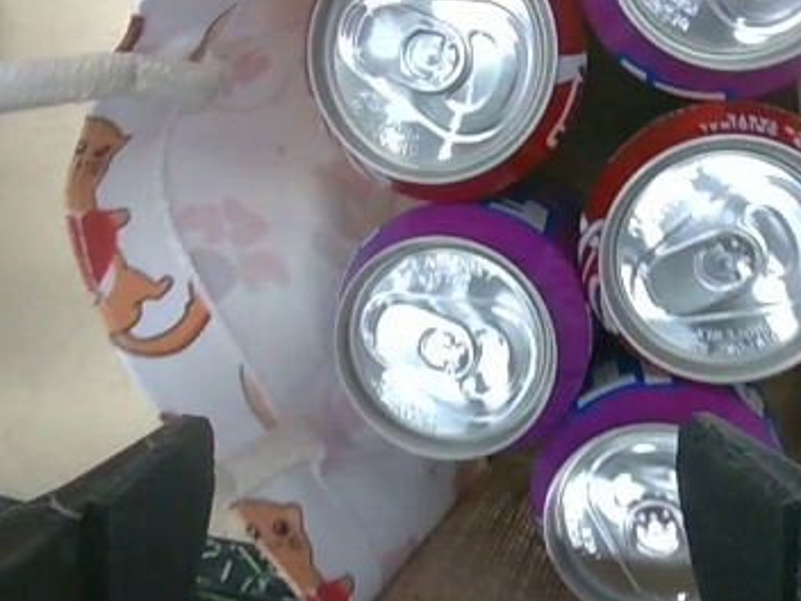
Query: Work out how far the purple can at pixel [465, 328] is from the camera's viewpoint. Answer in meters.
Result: Estimated at 0.208 meters.
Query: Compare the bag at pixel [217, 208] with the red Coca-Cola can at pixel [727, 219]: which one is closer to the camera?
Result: The red Coca-Cola can is closer.
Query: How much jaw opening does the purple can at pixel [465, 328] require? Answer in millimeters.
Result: 61 millimeters wide.
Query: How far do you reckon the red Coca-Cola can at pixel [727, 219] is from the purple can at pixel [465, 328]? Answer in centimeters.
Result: Straight line: 6.3 centimeters.
